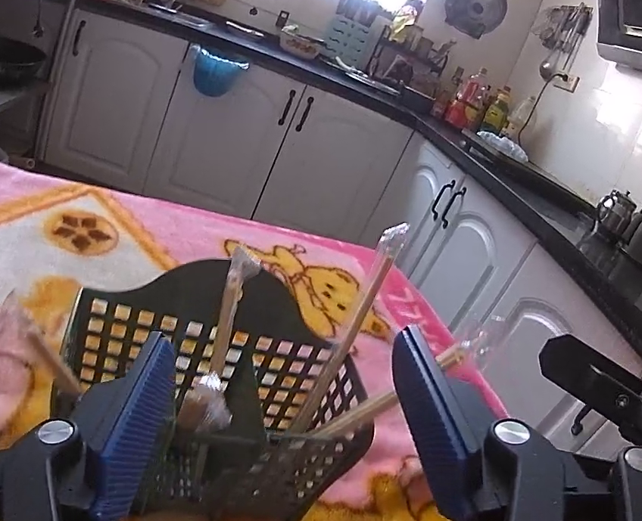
Point x=344, y=308 — depth? (Unit: m) Answer in a sentence.
=> The image puts point x=344, y=308 at a depth of 0.60 m.
If I'm looking through this camera, how far away is point x=499, y=384? (Unit: m) Answer in a sentence.
=> The image puts point x=499, y=384 at a depth of 0.85 m.
Looking at this photo, what's the depth of point x=527, y=453? (Unit: m) Answer in a sentence.
=> Point x=527, y=453 is at a depth of 0.08 m.
